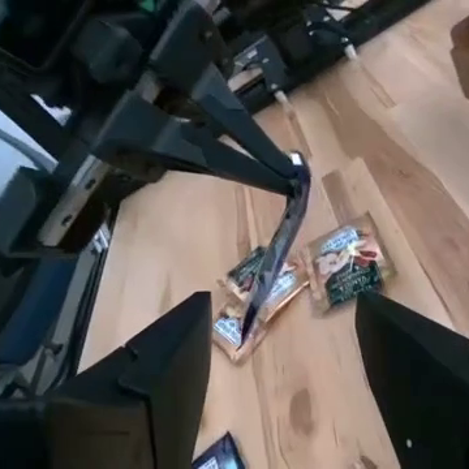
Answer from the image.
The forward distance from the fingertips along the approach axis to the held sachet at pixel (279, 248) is 2.6in.
